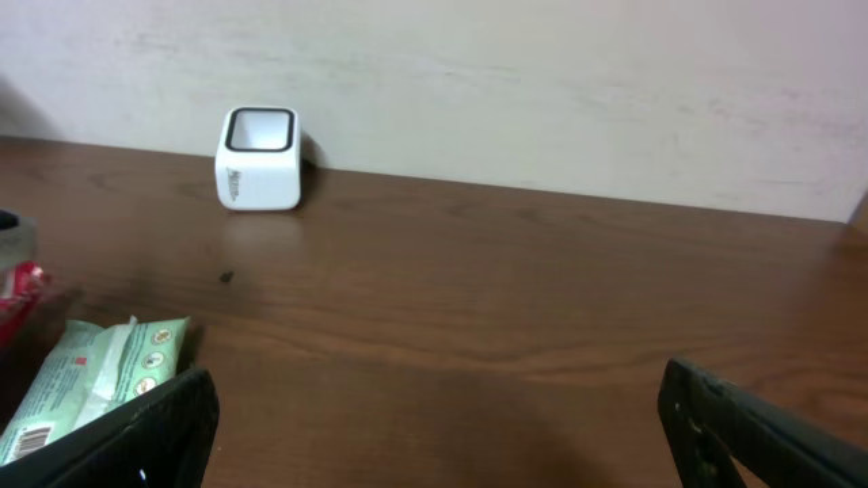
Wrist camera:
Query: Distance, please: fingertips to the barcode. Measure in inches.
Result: About 10.1in.
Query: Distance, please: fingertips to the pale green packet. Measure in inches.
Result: About 10.3in.
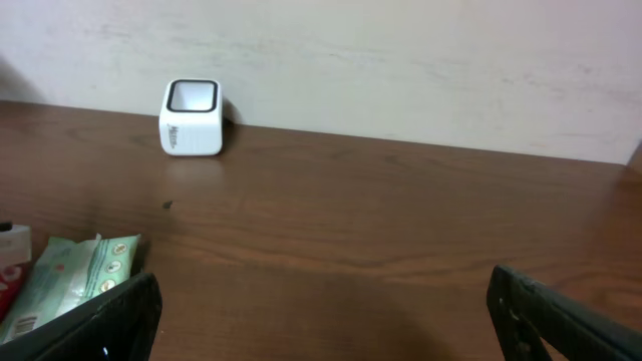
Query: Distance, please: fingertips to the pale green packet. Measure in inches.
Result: About 10.4in.
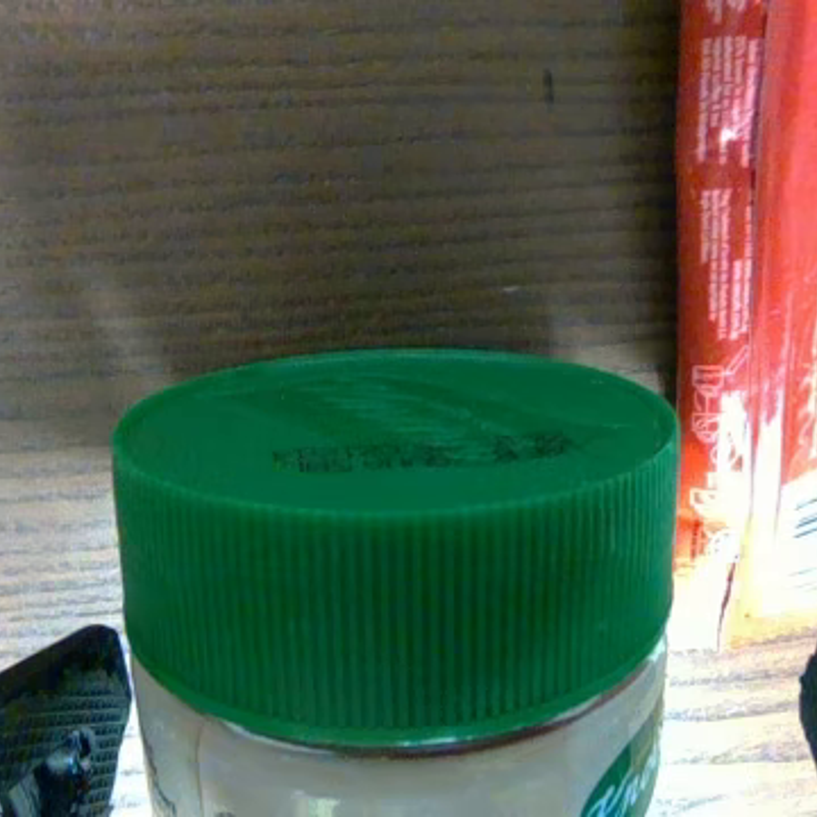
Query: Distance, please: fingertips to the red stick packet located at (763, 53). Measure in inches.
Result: About 3.6in.
